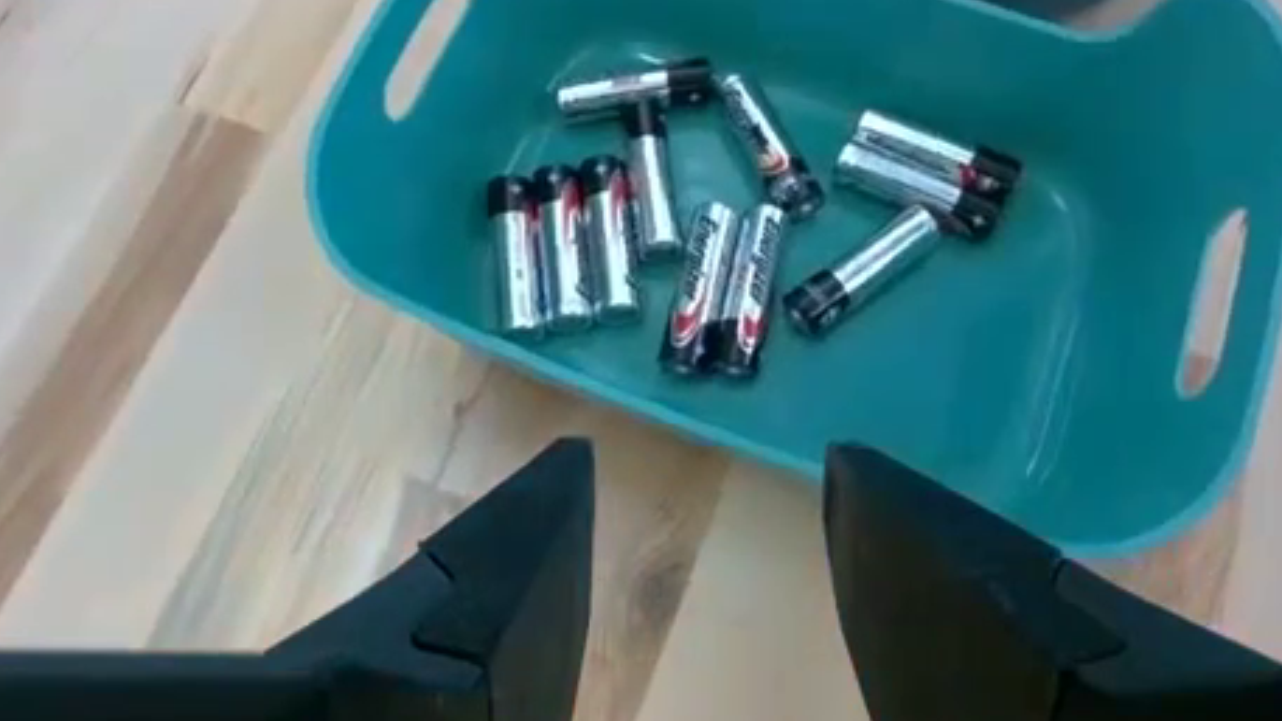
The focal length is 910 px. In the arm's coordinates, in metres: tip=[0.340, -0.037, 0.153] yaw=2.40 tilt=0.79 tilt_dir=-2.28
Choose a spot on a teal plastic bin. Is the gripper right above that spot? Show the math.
Teal plastic bin: pixel (1000, 374)
Where the gripper would land: (686, 644)
Gap right in the picture ~ 0.091 m
Gap up in the picture ~ 0.071 m
Picture right, in the arm's axes = (cos(yaw), sin(yaw)) = (cos(2.40), sin(2.40)) = (-0.737, 0.675)
Picture up, in the arm's axes = (-sin(yaw), cos(yaw)) = (-0.675, -0.737)
Move = gap right * picture right + gap up * picture up = 0.091 * (-0.737, 0.675) + 0.071 * (-0.675, -0.737) = (-0.115, 0.009) m
Goal = tip + move = (0.340, -0.037) + (-0.115, 0.009) = (0.225, -0.028) m
Length of the move = sqrt((-0.115)**2 + 0.009**2) = 0.115 m
Lined up (within 0.02 m)? 0.115 >= 0.02, so no
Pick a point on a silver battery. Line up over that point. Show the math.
Silver battery: pixel (556, 183)
Where the gripper would land: (686, 644)
Gap right in the picture ~ -0.036 m
Gap up in the picture ~ 0.127 m
Picture right, in the arm's axes = (cos(yaw), sin(yaw)) = (cos(2.40), sin(2.40)) = (-0.737, 0.675)
Picture up, in the arm's axes = (-sin(yaw), cos(yaw)) = (-0.675, -0.737)
Move = gap right * picture right + gap up * picture up = -0.036 * (-0.737, 0.675) + 0.127 * (-0.675, -0.737) = (-0.059, -0.118) m
Goal = tip + move = (0.340, -0.037) + (-0.059, -0.118) = (0.281, -0.155) m
Length of the move = sqrt((-0.059)**2 + (-0.118)**2) = 0.132 m
Lined up before the move (within 0.02 m)? 0.132 >= 0.02, so no
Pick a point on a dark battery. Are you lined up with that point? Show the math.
Dark battery: pixel (739, 335)
Where the gripper would land: (686, 644)
Gap right in the picture ~ 0.016 m
Gap up in the picture ~ 0.079 m
Picture right, in the arm's axes = (cos(yaw), sin(yaw)) = (cos(2.40), sin(2.40)) = (-0.737, 0.675)
Picture up, in the arm's axes = (-sin(yaw), cos(yaw)) = (-0.675, -0.737)
Move = gap right * picture right + gap up * picture up = 0.016 * (-0.737, 0.675) + 0.079 * (-0.675, -0.737) = (-0.065, -0.047) m
Goal = tip + move = (0.340, -0.037) + (-0.065, -0.047) = (0.275, -0.084) m
Length of the move = sqrt((-0.065)**2 + (-0.047)**2) = 0.080 m
Lined up (within 0.02 m)? 0.080 >= 0.02, so no
